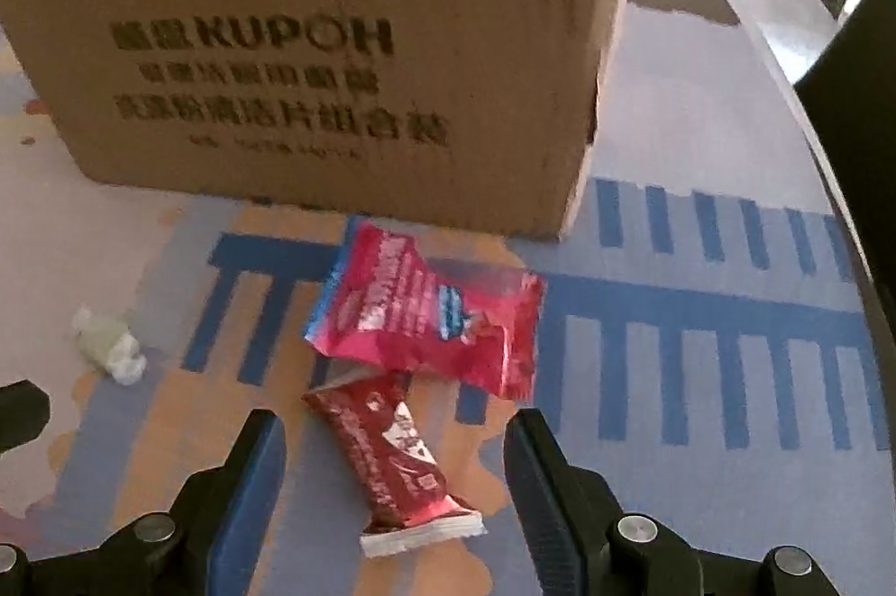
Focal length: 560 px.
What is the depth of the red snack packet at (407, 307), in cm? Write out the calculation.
Actual size ≈ 6.5 cm
Opposite edges: (327, 282), (534, 348)
Size in the image = sqrt((534 - 327)^2 + (348 - 282)^2) = 217 px
Distance from the camera = focal length * actual size / size in the image = 560 * 6.5 / 217 = 16.8 cm
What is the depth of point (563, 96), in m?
0.149
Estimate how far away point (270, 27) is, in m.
0.152
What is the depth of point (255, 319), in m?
0.200
